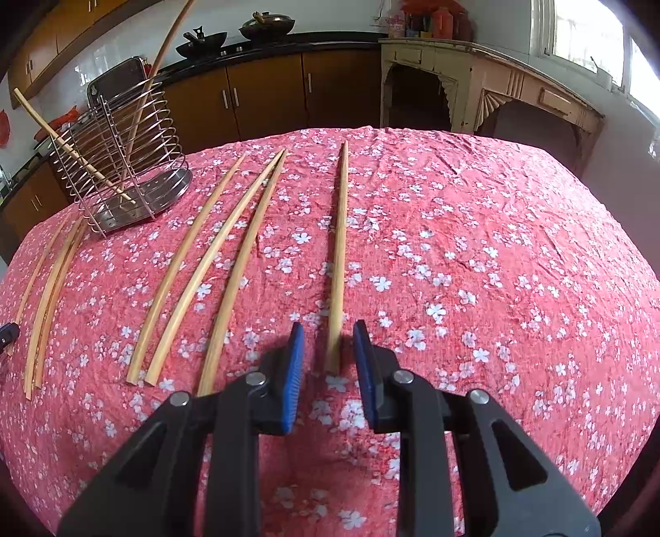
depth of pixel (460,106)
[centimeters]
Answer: 49.6 centimetres.
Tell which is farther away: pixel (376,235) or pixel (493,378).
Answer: Pixel (376,235).
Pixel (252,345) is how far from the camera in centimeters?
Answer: 12.4 centimetres.
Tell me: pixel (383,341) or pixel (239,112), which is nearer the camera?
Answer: Pixel (383,341).
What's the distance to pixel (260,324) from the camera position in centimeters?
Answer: 13.3 centimetres.
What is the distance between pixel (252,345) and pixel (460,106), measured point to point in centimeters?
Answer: 70.9 centimetres.
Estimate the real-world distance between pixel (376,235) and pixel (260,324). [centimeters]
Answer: 9.8 centimetres.
